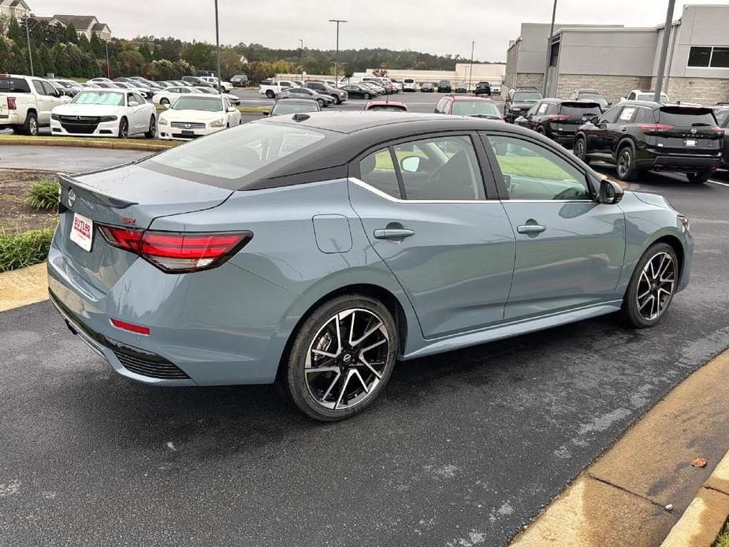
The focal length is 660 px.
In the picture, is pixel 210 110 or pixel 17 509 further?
pixel 210 110

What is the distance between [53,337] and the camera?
4648 millimetres

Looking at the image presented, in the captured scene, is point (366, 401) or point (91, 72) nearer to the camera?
point (366, 401)

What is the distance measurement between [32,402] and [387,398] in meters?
2.01

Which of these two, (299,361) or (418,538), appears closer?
(418,538)

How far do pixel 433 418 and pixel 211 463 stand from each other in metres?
1.24

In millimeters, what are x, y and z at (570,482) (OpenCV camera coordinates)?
(967, 980, 3096)

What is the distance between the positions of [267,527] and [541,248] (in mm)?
2393

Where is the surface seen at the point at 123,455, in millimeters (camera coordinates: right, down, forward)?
(-1167, 879, 3201)

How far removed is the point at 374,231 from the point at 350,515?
1.38 m

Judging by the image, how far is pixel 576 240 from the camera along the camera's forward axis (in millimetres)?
4336

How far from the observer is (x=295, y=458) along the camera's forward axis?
10.6 feet

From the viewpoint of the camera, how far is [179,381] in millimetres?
3070

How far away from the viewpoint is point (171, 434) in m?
3.41

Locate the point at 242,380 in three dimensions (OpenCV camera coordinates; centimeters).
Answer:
(-59, 51, 319)

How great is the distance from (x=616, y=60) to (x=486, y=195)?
5666 centimetres

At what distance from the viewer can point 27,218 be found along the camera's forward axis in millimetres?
7793

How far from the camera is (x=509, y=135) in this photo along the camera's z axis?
4.20m

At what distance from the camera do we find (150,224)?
2932 millimetres

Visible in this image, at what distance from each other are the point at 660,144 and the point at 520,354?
34.4ft

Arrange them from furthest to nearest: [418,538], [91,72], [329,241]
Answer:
[91,72], [329,241], [418,538]

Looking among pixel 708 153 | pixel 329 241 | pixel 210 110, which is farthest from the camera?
pixel 210 110

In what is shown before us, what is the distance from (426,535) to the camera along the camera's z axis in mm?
2701
